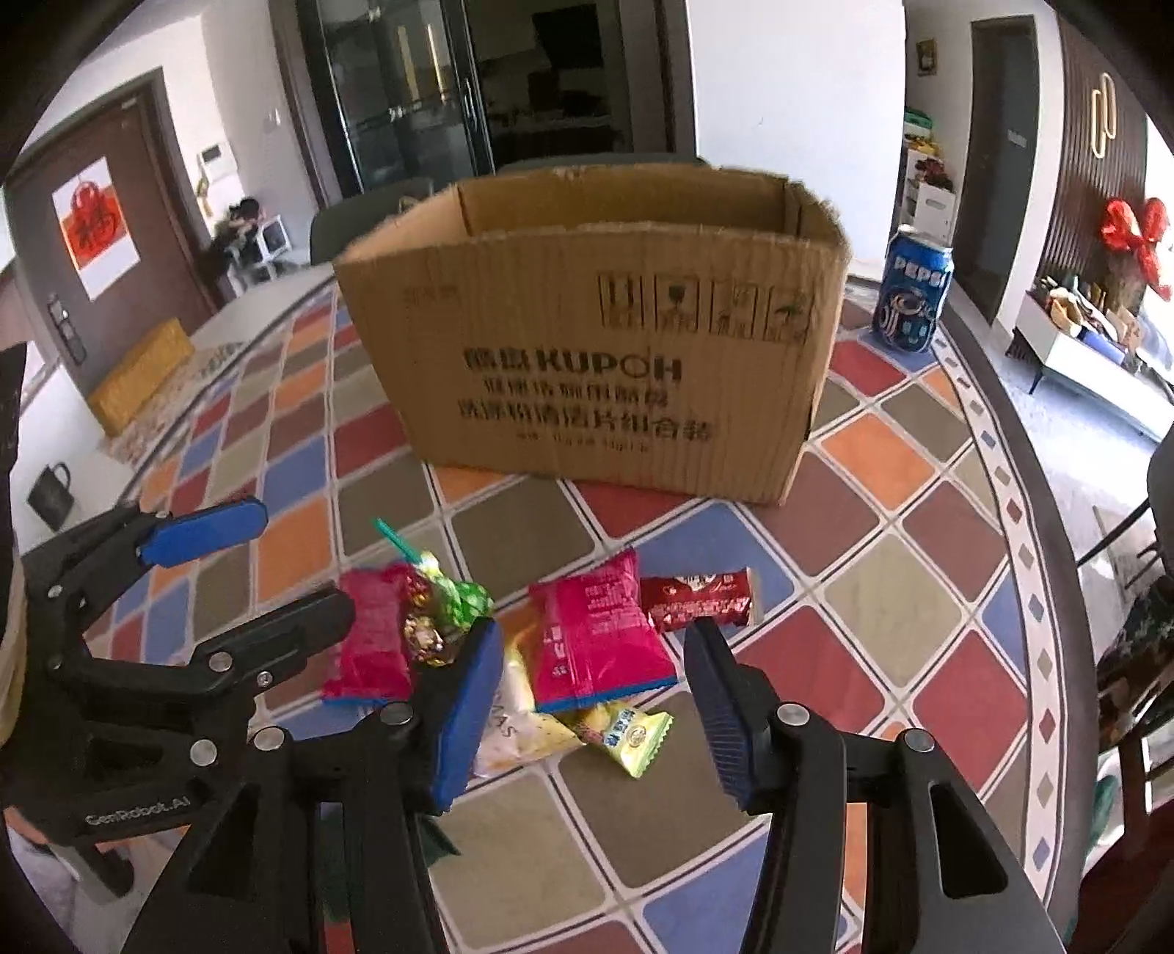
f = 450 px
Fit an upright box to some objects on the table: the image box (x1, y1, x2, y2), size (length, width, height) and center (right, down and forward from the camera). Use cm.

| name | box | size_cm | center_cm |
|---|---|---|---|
| yellow green candy wrapper | [564, 702, 673, 779] | [3.7, 2.9, 1.7] | [1.4, 10.2, 16.4] |

